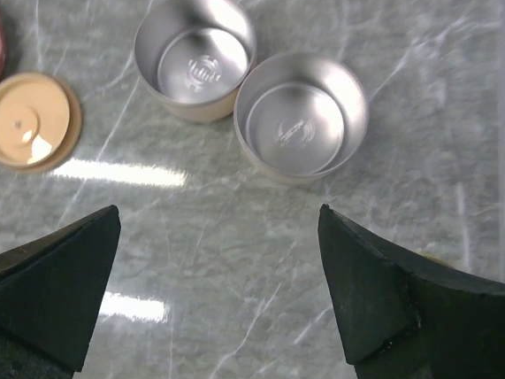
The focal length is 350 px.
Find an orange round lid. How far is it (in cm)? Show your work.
Pixel: (26, 112)
Edges: (24, 73), (24, 166)
Span in pixels = 166 − 73 = 93 px
Real span ≈ 10.6 cm
Depth = focal length × real span ÷ span in pixels = 350 × 10.6 ÷ 93 = 39.9 cm
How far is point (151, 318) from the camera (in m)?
0.352
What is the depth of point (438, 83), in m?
0.362
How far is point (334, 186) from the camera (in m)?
0.356
